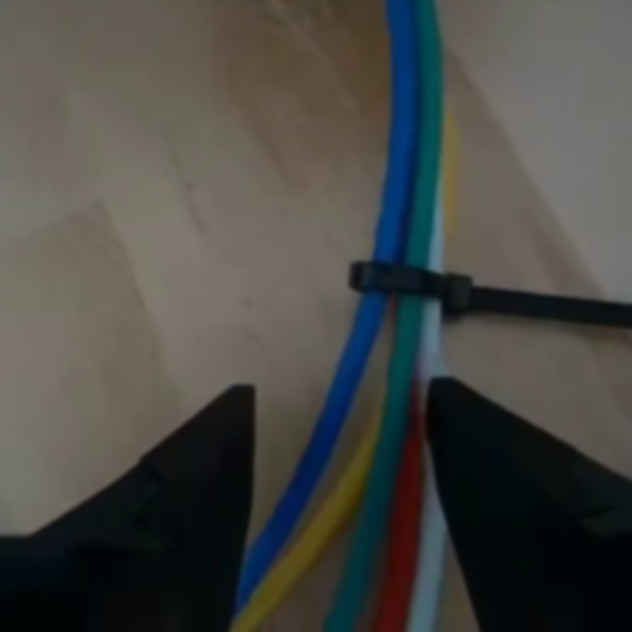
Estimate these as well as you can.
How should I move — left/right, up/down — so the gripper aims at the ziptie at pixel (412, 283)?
1.4cm right, 2.2cm up

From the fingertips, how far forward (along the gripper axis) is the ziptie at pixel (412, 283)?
1.0cm

